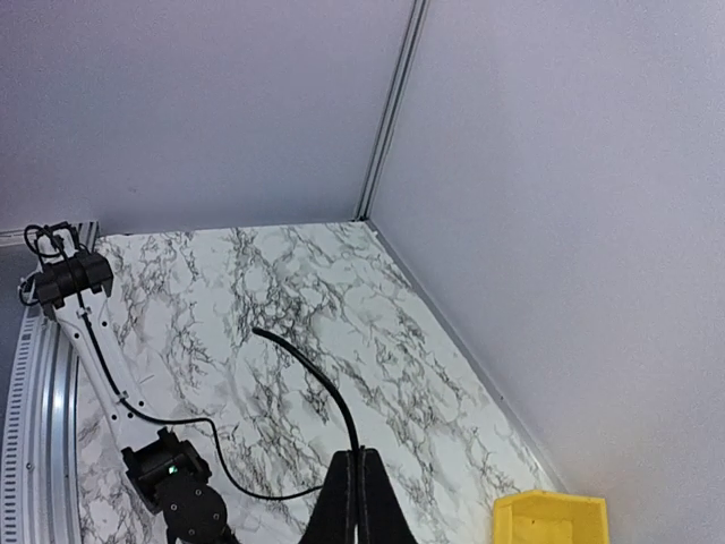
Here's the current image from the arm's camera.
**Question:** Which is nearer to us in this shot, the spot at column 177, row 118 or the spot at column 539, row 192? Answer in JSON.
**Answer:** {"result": "spot at column 539, row 192"}

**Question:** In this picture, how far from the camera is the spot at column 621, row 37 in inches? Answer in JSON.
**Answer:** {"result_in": 15.8}

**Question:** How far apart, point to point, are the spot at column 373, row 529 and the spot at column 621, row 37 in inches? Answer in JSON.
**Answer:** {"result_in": 25.1}

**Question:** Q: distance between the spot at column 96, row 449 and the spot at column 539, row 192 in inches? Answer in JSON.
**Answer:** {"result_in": 31.1}

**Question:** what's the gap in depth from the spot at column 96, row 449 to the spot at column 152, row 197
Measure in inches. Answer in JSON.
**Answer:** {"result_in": 16.8}

